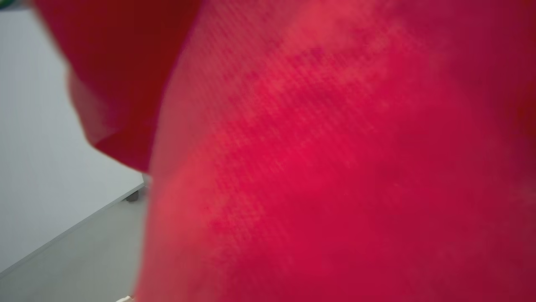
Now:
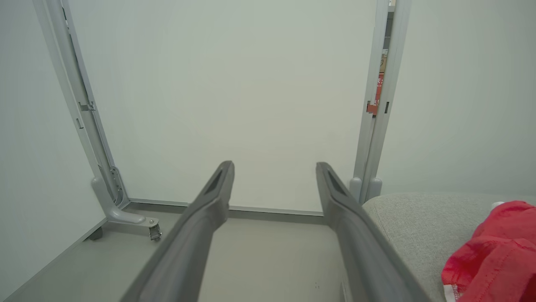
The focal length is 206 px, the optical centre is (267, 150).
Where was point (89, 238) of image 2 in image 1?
[126, 199]
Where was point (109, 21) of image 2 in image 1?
out of view
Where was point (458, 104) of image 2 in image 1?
out of view
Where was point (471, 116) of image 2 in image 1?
out of view
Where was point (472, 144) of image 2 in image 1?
out of view
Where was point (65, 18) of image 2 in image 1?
out of view
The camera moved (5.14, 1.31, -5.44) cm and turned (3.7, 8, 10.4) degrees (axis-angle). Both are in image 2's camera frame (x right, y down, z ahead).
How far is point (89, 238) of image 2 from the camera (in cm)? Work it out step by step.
In image 1: (126, 199)
Lens distortion: too large to triangulate
Depth ≈ 77.4 cm
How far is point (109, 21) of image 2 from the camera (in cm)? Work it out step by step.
In image 1: out of view, so can't triangulate
Depth ≈ 63.0 cm
